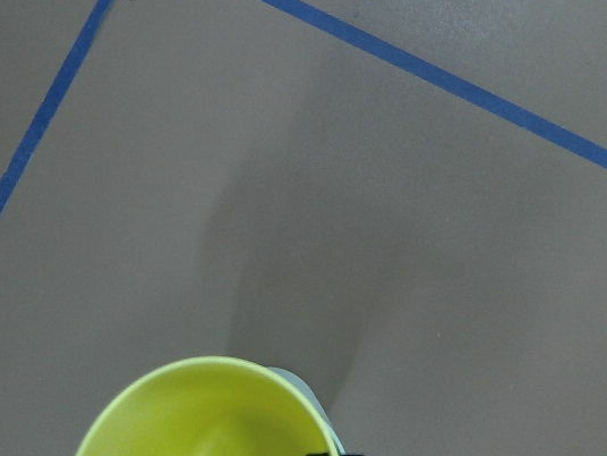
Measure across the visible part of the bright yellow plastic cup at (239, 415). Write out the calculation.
Physical size ≈ 7.2 cm
Opposite edges: (100, 415), (319, 415)
Apparent size = 319 − 100 = 219 px
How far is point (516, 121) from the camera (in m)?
0.301
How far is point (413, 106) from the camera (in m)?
0.301
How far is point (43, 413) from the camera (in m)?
0.295
